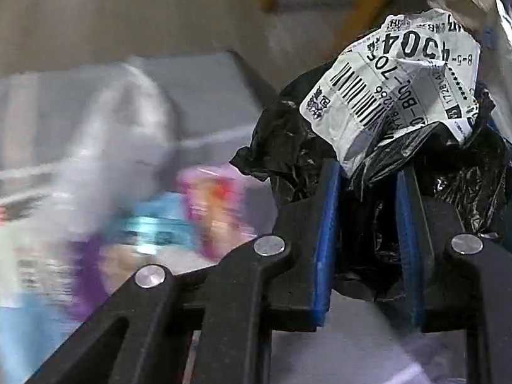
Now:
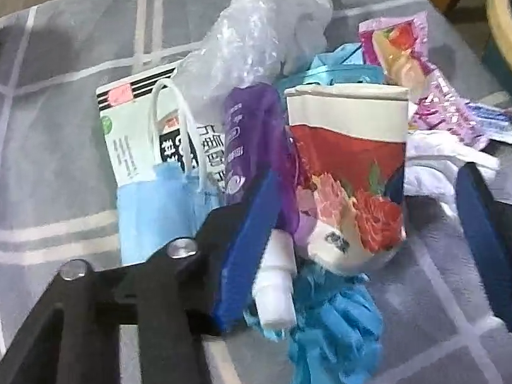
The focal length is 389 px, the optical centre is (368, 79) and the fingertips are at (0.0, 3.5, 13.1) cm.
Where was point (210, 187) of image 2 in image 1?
[61, 314]
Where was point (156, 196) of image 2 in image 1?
[22, 319]
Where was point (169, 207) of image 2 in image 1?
[33, 327]
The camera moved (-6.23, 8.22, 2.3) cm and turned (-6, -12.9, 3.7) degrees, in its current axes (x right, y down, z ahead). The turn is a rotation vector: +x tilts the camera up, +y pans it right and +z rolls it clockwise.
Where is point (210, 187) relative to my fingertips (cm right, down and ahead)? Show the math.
Match in image 1: (61, 314)
Lens distortion: too large to triangulate
Depth by eye ≈ 17.4 cm
Right of the camera ≈ -7.7 cm
Down from the camera ≈ 5.3 cm
Offset = (right, down, depth) − fingertips = (-7.7, 5.3, 17.4) − (0.0, 3.5, 13.1) = (-7.7, 1.8, 4.3) cm
Between the fingers? no
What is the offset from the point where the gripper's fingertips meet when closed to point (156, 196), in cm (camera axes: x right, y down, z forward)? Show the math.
Match in image 1: (22, 319)
Lens distortion: too large to triangulate
Depth by eye ≈ 15.6 cm
Right of the camera ≈ -9.9 cm
Down from the camera ≈ 5.4 cm
Offset = (right, down, depth) − fingertips = (-9.9, 5.4, 15.6) − (0.0, 3.5, 13.1) = (-9.9, 1.9, 2.5) cm
Between the fingers? no
